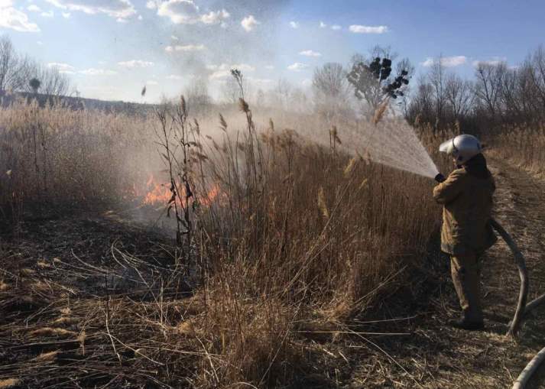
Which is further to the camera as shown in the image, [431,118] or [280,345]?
[431,118]

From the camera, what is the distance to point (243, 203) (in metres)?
3.84

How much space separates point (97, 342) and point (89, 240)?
2414 mm

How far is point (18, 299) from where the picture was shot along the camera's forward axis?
344 centimetres

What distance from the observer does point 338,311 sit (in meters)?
3.45

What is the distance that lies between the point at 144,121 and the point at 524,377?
1051cm

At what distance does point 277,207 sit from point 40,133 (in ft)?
20.1

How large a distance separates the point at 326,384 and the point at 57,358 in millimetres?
1783

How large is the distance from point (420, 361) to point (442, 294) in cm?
139

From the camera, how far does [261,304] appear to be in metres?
2.98

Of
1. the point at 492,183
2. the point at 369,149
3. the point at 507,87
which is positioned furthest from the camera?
the point at 507,87

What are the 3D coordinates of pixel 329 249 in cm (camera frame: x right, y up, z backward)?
(54, -53, -390)

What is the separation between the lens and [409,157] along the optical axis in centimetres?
474

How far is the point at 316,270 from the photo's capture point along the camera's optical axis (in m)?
3.92

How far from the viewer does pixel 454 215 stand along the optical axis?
11.7ft

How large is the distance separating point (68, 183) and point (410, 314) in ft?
20.4

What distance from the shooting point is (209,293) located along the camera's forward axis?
9.64 feet

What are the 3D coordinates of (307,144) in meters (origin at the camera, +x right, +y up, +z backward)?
(0.47, 0.68, -5.45)

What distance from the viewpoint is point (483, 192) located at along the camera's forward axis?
134 inches

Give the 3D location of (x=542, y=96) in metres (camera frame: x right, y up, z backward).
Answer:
(19.84, 7.20, -29.86)

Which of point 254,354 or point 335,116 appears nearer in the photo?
point 254,354

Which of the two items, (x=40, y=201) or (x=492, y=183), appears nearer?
(x=492, y=183)

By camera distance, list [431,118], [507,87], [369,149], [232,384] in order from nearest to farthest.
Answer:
[232,384] < [369,149] < [431,118] < [507,87]
